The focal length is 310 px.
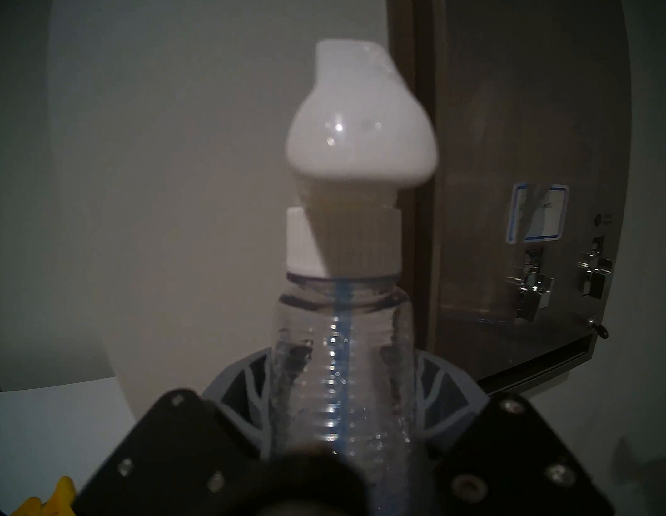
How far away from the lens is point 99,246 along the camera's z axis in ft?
0.754

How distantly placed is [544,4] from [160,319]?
459 millimetres

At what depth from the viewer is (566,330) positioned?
13.92 inches

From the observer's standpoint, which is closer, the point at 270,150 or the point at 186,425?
the point at 186,425

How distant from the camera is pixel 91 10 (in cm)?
17.6

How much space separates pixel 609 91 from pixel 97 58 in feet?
1.636

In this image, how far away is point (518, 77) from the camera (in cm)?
23.5

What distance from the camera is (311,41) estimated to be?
23.0cm

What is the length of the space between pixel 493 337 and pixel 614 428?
65.0cm

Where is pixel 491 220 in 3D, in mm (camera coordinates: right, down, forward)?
(145, -35, 267)

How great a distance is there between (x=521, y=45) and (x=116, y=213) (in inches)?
14.53

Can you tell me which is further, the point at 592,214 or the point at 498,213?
the point at 592,214

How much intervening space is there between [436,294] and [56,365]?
2.178 feet

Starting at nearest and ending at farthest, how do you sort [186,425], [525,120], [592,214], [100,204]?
[186,425] → [100,204] → [525,120] → [592,214]

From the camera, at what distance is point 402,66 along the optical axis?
0.814 ft

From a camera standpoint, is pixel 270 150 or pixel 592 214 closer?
pixel 270 150

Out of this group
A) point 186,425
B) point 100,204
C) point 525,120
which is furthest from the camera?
point 525,120

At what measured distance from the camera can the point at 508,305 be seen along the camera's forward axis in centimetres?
30.4

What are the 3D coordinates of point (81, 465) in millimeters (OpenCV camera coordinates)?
(-305, 247, 289)

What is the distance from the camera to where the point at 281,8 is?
0.712 feet

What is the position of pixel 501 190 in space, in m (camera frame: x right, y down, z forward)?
(0.152, -0.061, 0.261)

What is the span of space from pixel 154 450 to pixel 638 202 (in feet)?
2.301

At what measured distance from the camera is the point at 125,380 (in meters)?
0.265
